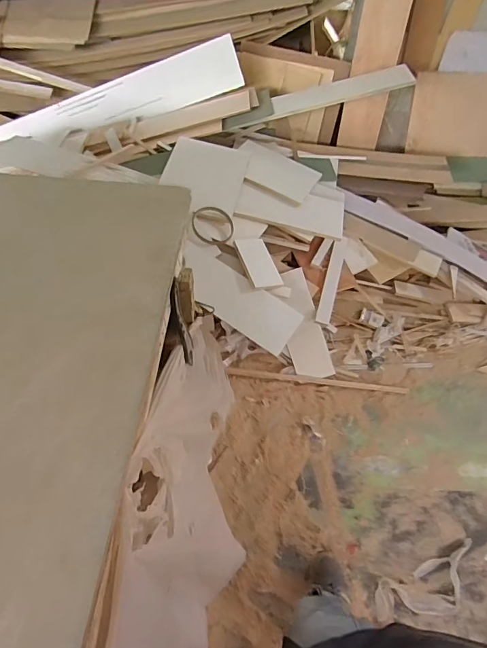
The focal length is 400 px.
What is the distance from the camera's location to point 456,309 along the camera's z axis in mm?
1740

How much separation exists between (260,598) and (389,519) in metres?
0.476

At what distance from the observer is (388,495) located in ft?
4.448

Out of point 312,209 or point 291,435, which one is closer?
point 291,435

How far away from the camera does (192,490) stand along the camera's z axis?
94.7 cm

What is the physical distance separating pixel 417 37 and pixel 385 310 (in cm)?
141.6

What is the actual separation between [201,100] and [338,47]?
3.242 feet

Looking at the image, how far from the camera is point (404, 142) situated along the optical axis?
7.370ft

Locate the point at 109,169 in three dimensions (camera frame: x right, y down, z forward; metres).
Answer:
(-0.555, -0.643, 1.666)

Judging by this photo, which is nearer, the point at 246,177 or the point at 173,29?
the point at 246,177

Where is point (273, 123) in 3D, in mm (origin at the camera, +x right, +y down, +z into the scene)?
(158, -1048, 2093)

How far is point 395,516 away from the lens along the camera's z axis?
1.312 meters

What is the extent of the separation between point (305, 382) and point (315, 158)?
1.051 m

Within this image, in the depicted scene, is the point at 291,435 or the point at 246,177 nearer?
the point at 291,435

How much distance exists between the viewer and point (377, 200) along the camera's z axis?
1881 mm

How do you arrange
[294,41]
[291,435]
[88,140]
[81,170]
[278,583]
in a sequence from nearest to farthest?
[278,583]
[291,435]
[81,170]
[88,140]
[294,41]

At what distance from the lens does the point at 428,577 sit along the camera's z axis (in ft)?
3.967

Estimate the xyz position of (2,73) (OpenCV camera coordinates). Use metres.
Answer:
(-1.147, -1.192, 1.908)

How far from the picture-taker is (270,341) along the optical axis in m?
1.354

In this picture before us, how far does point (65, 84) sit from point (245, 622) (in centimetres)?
239.8

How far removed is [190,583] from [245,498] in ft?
1.574

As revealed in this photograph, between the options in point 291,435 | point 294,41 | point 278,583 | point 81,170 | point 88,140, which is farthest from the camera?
point 294,41

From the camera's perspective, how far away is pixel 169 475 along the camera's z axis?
0.856 m
